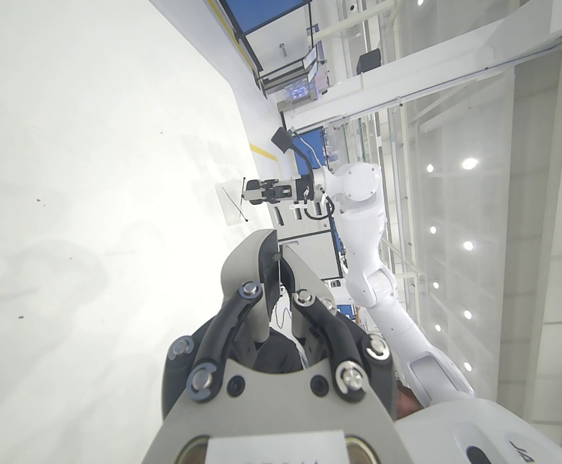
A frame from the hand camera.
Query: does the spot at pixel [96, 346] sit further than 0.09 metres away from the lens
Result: Yes.
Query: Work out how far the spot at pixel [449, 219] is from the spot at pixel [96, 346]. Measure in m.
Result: 4.93 metres.
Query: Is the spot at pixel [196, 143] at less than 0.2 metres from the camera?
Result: No.
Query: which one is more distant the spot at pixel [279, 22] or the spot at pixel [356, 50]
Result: The spot at pixel [356, 50].
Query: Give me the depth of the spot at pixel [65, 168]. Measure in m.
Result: 0.18 metres.
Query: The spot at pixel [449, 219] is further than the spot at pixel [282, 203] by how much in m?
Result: 2.48 metres.
